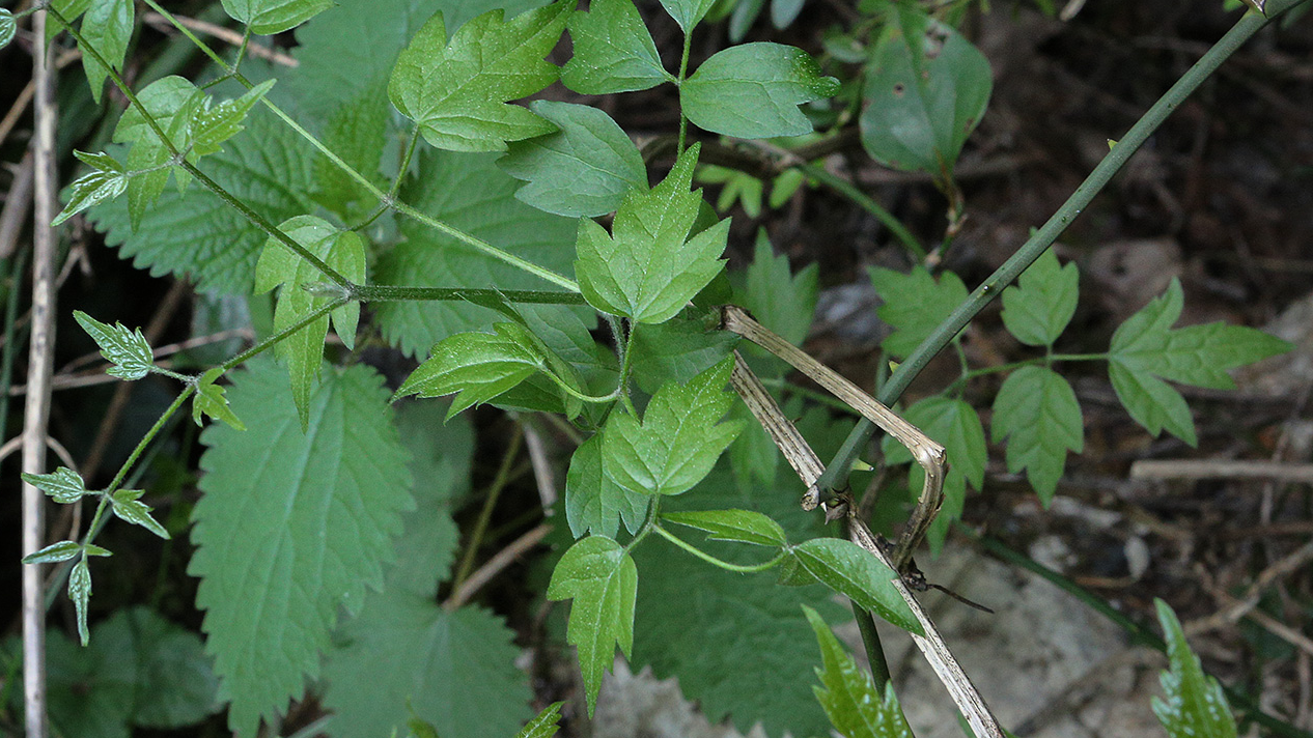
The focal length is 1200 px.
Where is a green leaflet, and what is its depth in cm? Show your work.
Location: (291, 530)
Opposite edges: (239, 730), (332, 370)
Size in the image = sqrt((332 - 239)^2 + (730 - 370)^2) = 372 px
Actual size: about 9.0 cm
Depth = focal length * actual size / size in the image = 1200 * 9.0 / 372 = 29.0 cm
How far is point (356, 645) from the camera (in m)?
0.377
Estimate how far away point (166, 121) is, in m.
0.225
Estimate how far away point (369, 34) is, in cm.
30.6
